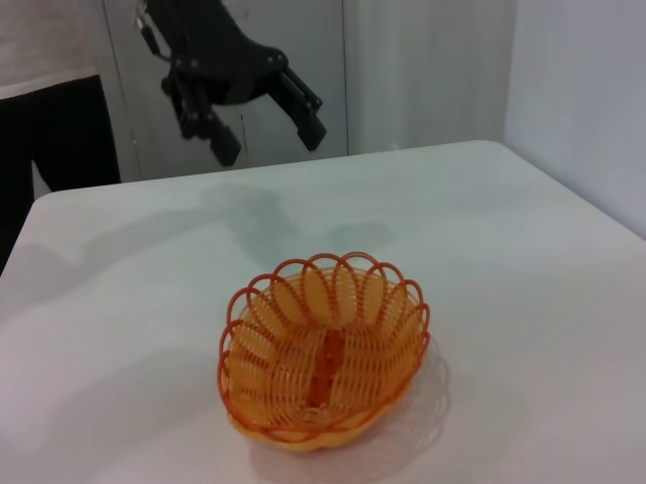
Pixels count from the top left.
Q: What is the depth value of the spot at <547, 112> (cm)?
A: 76.7 cm
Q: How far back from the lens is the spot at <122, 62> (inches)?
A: 62.0 in
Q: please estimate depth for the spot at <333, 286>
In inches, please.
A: 19.2 in
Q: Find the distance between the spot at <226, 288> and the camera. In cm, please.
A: 55.5 cm
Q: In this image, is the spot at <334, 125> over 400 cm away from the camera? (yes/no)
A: No
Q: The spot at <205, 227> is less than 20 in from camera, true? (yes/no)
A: No
